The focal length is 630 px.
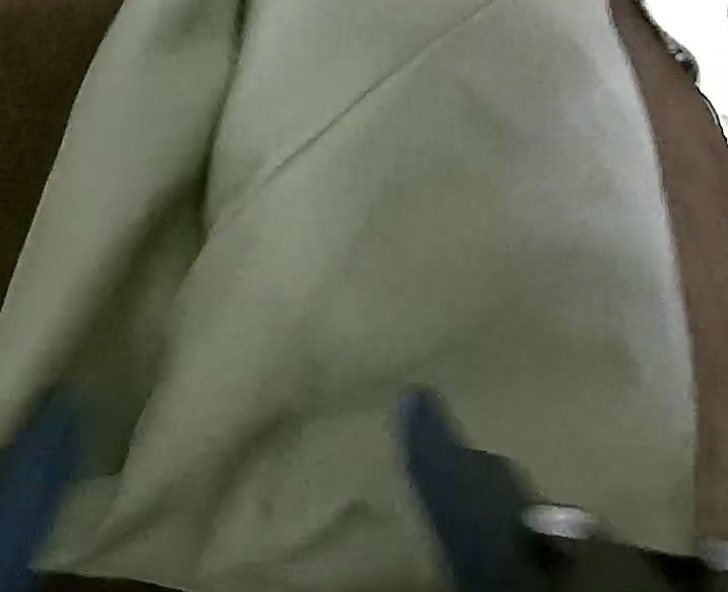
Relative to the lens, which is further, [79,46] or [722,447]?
[722,447]

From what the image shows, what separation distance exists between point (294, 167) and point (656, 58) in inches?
21.52

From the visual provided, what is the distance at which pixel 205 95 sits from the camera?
0.145 m

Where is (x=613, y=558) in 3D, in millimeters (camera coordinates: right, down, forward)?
(36, 36, 76)

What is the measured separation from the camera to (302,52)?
6.30 inches

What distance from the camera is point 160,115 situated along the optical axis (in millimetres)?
134

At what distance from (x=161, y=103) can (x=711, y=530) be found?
1.314 ft

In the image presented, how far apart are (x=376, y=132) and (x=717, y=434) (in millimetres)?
357

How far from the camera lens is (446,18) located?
199 mm

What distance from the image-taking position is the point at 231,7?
6.26 inches

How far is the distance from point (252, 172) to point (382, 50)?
6.4 centimetres

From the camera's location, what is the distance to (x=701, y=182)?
49.5 cm

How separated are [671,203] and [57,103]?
16.71 inches

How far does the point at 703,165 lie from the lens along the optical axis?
0.516 m

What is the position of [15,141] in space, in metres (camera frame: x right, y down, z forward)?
(-0.099, -0.044, 0.156)

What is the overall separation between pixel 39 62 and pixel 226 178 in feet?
0.284

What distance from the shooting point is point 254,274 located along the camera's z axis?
126mm

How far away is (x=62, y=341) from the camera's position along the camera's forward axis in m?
0.106

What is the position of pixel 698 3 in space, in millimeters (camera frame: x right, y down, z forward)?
(364, -283, 532)

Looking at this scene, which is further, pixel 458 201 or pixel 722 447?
pixel 722 447
